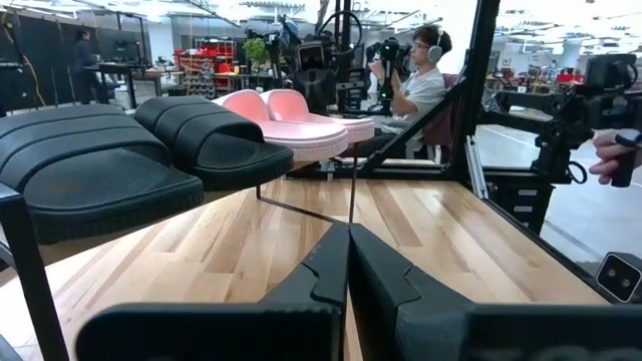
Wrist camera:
From the spot at pixel (376, 169), how far is the spot at pixel (84, 131)? Report lengths in m.
It comes to 0.655 meters.
Using depth, how far is the spot at pixel (197, 178) from the spot at pixel (418, 283)? Report lengths in m.
Straight line: 0.180 meters.
Where along the depth axis is the spot at pixel (78, 207), counting from the camera? Report lengths in m.
Its depth is about 0.174 meters.
How far away from the viewer does the spot at pixel (84, 131) sit? Report lengths in m.
Somewhere near 0.212 meters.
Please give distance of the spot at pixel (262, 231) from the spot at pixel (78, 207). Report lengths in m.
My estimate is 0.357 meters.
Depth reading at the spot at pixel (103, 17)? Report lengths in m.
That's 4.124 meters.
Looking at this photo, what's the depth of the spot at pixel (262, 231)? Report lengths in m.
Approximately 0.523 meters.
Compute the depth of the spot at pixel (376, 169) in camera coordinates. Report lengths in m.
The spot at pixel (376, 169) sits about 0.800 meters away.
